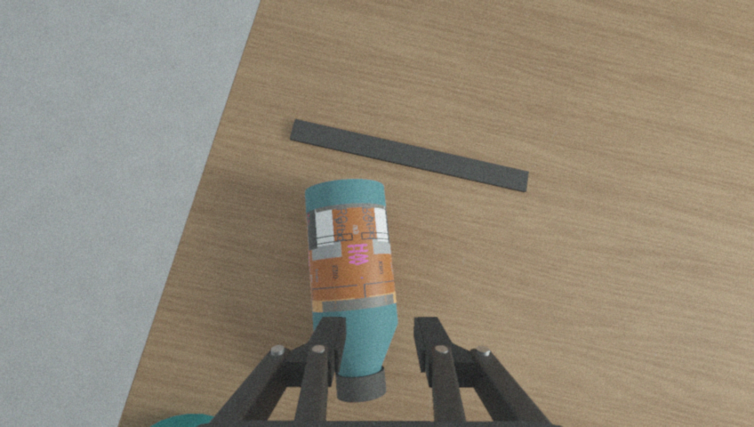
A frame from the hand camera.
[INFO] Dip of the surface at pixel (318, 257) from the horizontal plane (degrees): 46
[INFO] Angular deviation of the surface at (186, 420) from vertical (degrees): 0
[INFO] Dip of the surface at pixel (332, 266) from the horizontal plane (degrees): 23
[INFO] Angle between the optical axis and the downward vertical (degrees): 11
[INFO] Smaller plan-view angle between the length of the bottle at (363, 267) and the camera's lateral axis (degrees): 84
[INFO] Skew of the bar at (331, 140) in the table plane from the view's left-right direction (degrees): 12
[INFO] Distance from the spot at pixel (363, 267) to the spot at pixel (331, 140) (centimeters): 11.0
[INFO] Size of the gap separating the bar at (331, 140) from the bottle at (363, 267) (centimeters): 3.0
